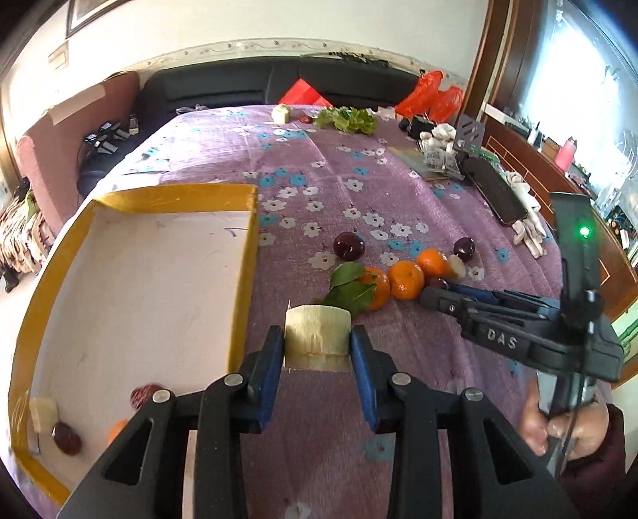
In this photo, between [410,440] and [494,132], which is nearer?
[410,440]

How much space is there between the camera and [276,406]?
14.5 cm

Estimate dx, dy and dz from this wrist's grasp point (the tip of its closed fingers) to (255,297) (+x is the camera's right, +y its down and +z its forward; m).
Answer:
(-0.050, -0.011, 0.065)

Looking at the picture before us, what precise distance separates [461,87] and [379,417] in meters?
2.045

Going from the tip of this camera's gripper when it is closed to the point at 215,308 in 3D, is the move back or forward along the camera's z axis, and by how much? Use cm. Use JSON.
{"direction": "forward", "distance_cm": 5.2}

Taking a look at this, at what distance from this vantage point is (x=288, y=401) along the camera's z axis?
0.148 m

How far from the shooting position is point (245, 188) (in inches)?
8.76

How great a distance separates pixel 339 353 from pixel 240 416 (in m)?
0.056

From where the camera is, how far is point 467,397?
0.061 meters

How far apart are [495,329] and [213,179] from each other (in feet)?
1.091

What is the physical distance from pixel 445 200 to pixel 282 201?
0.236 meters

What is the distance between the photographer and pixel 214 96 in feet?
3.356

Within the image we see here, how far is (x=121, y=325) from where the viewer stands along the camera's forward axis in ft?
0.513

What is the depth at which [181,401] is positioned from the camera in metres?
0.065

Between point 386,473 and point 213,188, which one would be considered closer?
point 386,473

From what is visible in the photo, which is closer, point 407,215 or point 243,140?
point 407,215

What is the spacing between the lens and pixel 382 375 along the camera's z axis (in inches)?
3.01

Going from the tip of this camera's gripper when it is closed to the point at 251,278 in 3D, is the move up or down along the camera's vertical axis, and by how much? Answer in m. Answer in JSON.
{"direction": "up", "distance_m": 0.027}

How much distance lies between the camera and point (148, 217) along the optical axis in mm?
231

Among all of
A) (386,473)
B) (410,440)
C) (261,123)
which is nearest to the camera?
(410,440)

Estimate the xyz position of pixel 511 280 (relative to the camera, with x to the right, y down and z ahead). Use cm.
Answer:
(24.9, 1.6, 24.2)

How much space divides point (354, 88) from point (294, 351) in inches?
57.71

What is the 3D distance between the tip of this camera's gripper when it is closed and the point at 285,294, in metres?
0.077

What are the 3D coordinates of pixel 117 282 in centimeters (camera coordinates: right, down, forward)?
(-19.4, 1.4, 17.9)

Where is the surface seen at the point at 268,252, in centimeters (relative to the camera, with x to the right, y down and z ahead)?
(-4.5, -1.5, 22.7)

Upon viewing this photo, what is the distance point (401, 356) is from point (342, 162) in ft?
0.963

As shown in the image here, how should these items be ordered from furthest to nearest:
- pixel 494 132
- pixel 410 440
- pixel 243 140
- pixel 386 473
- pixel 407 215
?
1. pixel 494 132
2. pixel 243 140
3. pixel 407 215
4. pixel 386 473
5. pixel 410 440
